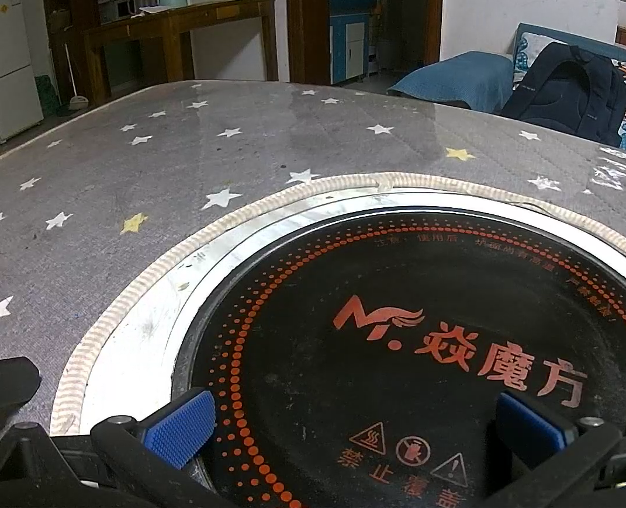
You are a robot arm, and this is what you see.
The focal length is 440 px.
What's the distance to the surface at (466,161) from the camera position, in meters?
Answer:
~0.316 m
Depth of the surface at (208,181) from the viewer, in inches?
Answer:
~12.1 in
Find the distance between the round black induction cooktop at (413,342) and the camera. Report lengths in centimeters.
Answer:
~17.5 cm
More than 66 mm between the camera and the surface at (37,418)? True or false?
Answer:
true
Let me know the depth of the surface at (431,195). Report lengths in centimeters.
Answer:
~27.7 cm
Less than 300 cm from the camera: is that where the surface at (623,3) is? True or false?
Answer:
true
